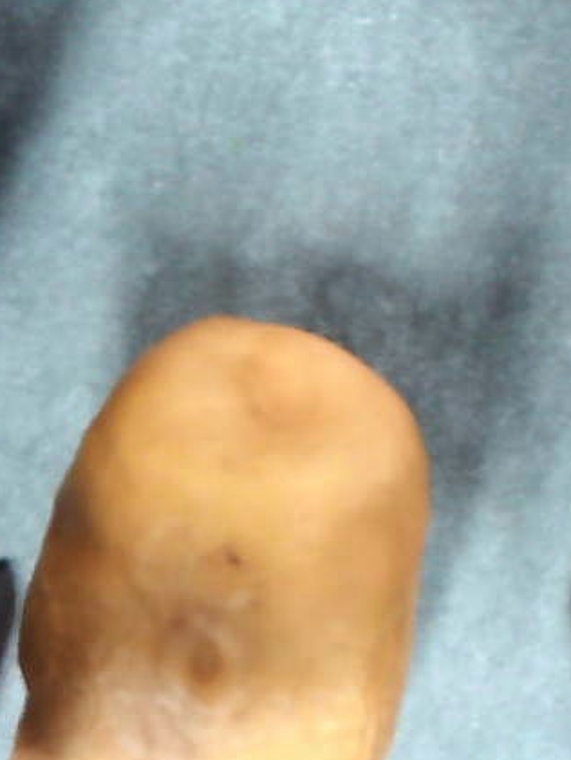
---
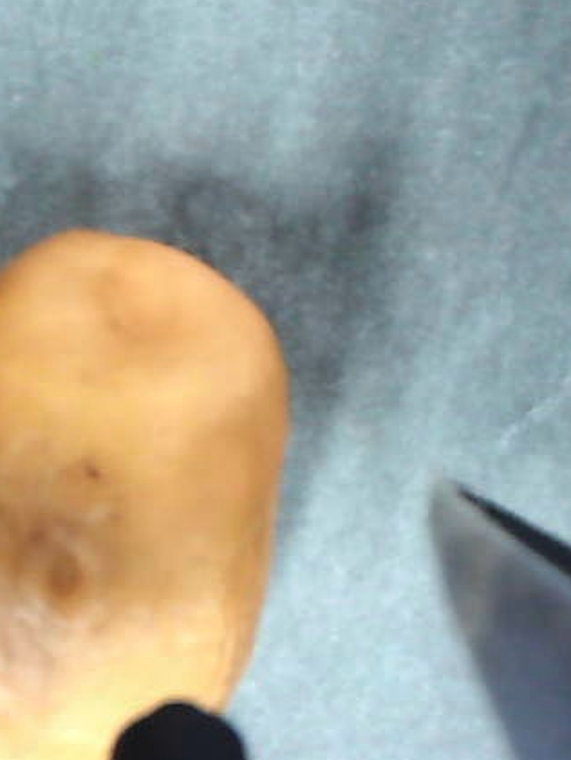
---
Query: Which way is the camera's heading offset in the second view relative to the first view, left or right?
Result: right
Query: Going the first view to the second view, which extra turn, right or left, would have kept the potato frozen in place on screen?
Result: left
